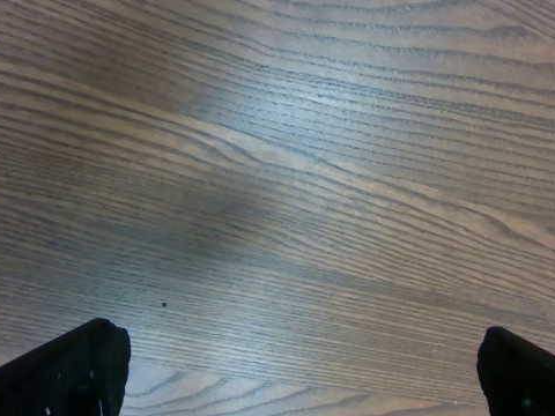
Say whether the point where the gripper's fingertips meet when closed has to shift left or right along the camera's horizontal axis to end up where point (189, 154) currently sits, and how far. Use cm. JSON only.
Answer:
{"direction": "left", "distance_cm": 5.6}

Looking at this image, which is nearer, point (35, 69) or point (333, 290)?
point (35, 69)

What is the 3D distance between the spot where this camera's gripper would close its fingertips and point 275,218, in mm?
148

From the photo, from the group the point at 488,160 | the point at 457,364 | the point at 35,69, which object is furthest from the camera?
the point at 457,364

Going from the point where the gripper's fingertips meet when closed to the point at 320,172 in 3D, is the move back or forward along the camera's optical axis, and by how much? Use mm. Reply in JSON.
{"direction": "forward", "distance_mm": 142}

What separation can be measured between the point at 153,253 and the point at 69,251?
0.046 m

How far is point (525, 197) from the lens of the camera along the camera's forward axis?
0.871ft

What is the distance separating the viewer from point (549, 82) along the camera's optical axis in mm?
247

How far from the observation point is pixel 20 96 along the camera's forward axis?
0.665 feet

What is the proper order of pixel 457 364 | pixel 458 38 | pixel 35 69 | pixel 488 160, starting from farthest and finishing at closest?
pixel 457 364 > pixel 488 160 > pixel 458 38 > pixel 35 69

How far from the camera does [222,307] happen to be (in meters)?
0.249

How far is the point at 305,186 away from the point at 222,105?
70 millimetres

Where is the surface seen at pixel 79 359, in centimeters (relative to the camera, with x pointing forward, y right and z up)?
(8.3, -4.2, -3.3)

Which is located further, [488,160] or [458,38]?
[488,160]

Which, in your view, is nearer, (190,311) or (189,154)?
(189,154)

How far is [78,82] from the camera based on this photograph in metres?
0.205

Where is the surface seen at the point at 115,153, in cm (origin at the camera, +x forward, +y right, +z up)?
(21.6, -9.1, 3.1)

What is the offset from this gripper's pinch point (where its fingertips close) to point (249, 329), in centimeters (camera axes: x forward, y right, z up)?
(16.1, -2.4, -4.9)

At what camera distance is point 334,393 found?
28.0cm

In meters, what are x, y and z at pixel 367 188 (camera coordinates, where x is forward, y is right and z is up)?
(0.244, 0.059, 0.013)

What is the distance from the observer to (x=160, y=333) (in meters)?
0.246

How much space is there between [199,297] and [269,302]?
4.6 cm

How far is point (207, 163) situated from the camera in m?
0.225

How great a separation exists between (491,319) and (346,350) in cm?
12.3

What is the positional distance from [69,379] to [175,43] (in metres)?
0.179

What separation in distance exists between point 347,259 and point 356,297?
0.100 ft

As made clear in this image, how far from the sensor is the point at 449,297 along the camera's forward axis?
0.905ft
